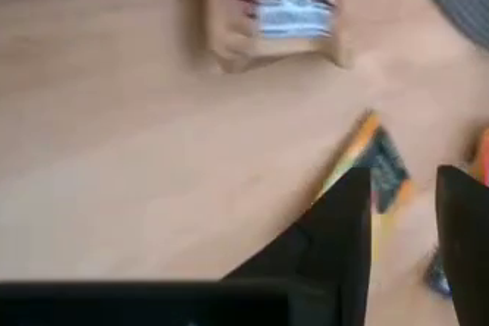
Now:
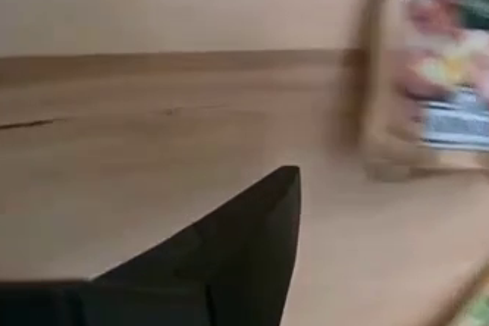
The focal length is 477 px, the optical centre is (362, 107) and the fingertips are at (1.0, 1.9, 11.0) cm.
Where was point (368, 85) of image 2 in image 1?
out of view
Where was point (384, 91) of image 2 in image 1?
out of view
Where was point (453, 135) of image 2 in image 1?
[288, 26]
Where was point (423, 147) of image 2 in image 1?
[264, 39]
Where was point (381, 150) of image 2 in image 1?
[226, 47]
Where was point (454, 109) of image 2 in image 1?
[284, 4]
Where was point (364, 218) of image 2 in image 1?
[227, 106]
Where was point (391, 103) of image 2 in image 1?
[226, 6]
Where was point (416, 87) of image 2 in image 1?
out of view
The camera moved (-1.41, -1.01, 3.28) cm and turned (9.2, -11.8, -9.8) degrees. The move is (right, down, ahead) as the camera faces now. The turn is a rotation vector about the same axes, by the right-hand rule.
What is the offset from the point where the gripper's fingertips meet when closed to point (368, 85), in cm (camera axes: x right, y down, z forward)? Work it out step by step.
Match in image 1: out of view, so can't triangulate
Depth by eye ≈ 12.6 cm
Right of the camera = (x - centre x) * depth / focal length = (368 - 362) * 12.6 / 477 = 0.2 cm
Down from the camera = (y - centre y) * depth / focal length = (85 - 107) * 12.6 / 477 = -0.6 cm
From the fingertips = (right, down, depth) - fingertips = (0.2, -0.6, 12.6) - (1.0, 1.9, 11.0) = (-0.8, -2.5, 1.6) cm
Would closing now pinch that exact spot? no
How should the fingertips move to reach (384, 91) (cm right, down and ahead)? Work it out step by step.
Match in image 1: out of view, so can't triangulate
Depth by eye ≈ 11.9 cm
Right of the camera = (x - centre x) * depth / focal length = (384 - 362) * 11.9 / 477 = 0.5 cm
Down from the camera = (y - centre y) * depth / focal length = (91 - 107) * 11.9 / 477 = -0.4 cm
From the fingertips = (right, down, depth) - fingertips = (0.5, -0.4, 11.9) - (1.0, 1.9, 11.0) = (-0.5, -2.3, 0.9) cm
Would closing now pinch that exact spot? no
